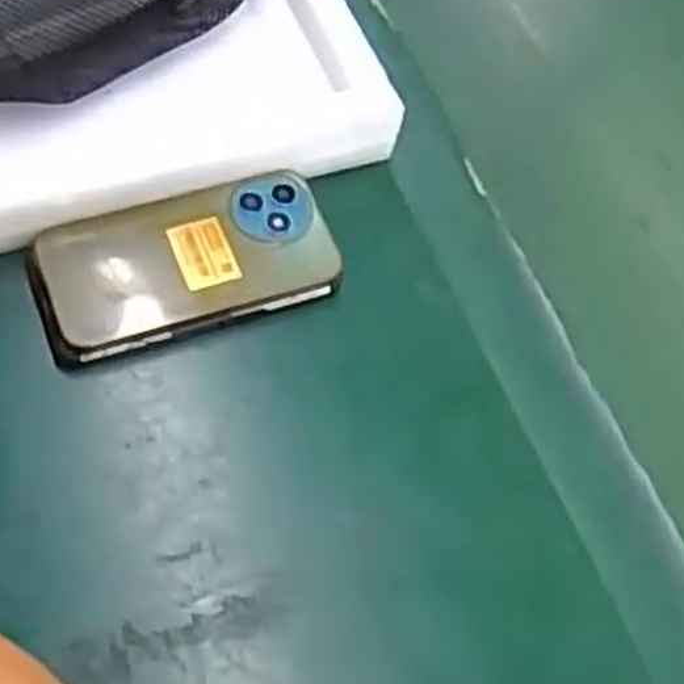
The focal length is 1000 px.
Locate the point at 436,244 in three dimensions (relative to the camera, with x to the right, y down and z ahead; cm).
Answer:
(5.4, -5.8, 60.2)

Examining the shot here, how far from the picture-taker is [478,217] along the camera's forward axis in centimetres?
60.1

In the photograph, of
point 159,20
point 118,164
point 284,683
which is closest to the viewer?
point 284,683

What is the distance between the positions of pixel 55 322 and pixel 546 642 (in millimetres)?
283

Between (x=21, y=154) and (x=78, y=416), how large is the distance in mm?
152

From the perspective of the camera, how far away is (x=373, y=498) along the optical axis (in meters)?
0.52

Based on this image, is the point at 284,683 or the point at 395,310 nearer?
the point at 284,683

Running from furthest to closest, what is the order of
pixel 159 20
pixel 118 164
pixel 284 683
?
pixel 159 20, pixel 118 164, pixel 284 683

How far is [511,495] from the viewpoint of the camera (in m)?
0.53

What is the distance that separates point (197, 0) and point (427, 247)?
0.20 meters

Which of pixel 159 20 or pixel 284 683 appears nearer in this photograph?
pixel 284 683

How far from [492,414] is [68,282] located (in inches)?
9.10

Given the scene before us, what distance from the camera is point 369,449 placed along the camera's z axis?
1.732 ft

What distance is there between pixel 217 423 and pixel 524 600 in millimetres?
169

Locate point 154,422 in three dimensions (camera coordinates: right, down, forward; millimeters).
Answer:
(-97, 41, 508)

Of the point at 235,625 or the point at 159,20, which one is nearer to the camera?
the point at 235,625

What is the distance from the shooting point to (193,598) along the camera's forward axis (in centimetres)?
47.9

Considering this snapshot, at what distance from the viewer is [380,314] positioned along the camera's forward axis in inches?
22.20

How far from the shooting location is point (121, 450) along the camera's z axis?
0.50m

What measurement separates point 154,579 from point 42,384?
116mm

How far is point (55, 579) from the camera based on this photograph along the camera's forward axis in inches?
18.30

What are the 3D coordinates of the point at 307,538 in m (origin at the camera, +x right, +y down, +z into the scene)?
(-0.018, 0.096, 0.502)

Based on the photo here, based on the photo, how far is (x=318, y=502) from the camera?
1.675 feet
